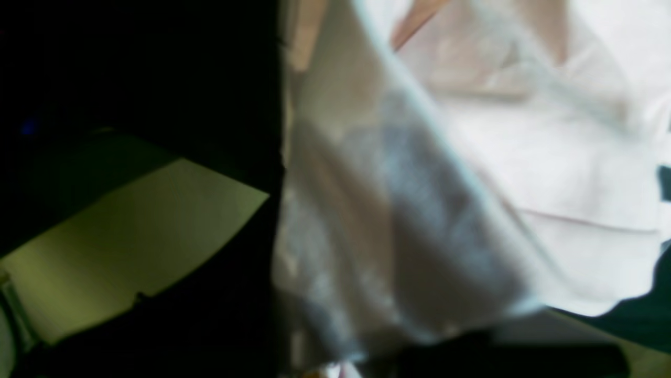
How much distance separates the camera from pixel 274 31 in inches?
6.78

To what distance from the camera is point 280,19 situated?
0.17 metres

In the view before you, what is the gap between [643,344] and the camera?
0.23m

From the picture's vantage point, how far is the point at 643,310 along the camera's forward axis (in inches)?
8.36

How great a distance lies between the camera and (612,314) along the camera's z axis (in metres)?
0.22
